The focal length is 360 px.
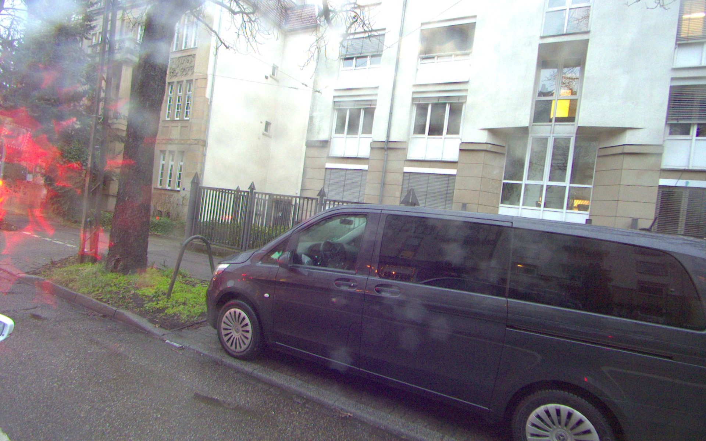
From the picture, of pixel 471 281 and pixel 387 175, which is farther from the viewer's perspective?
pixel 387 175

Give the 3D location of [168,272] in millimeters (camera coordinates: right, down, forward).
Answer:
(-3664, 795, 7137)

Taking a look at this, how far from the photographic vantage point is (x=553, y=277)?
8.65 ft

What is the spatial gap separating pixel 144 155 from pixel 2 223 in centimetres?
897

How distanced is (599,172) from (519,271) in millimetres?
11837

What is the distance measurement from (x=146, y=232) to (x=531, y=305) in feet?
21.3

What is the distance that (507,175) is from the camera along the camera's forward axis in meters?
13.7

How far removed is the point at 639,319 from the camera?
2.50 meters

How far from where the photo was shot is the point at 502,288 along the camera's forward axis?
2.82 meters

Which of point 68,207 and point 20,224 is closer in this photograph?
point 20,224

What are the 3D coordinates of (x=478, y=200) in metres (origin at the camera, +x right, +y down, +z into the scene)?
(4.57, -1.07, 13.40)

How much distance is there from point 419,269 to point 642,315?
5.11ft

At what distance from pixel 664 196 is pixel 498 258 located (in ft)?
38.2

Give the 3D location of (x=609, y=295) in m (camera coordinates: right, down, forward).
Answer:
(1.75, 0.43, 2.50)

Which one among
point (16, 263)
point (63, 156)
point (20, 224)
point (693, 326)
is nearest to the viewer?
point (693, 326)

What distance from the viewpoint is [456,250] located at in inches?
120

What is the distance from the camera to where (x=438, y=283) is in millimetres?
3020

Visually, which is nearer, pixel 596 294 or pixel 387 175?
pixel 596 294

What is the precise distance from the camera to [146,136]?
21.4 feet

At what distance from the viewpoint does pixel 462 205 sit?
13.6m

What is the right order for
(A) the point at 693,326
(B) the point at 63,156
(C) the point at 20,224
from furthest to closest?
(B) the point at 63,156
(C) the point at 20,224
(A) the point at 693,326

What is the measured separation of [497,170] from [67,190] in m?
17.0

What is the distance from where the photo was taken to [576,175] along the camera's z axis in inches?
603
